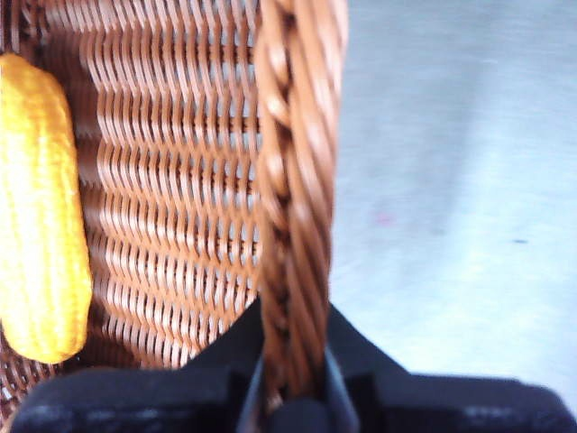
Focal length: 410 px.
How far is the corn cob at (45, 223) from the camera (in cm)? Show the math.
Physical size ≈ 14.3 cm
Endpoints: (45, 73), (45, 363)
Size in the image = 363 − 73 = 290 px
Distance from the camera = focal length × physical size / size in the image = 410 × 14.3 / 290 = 20.2 cm
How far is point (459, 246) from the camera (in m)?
0.282
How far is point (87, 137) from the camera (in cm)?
20.0
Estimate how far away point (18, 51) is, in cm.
20.7
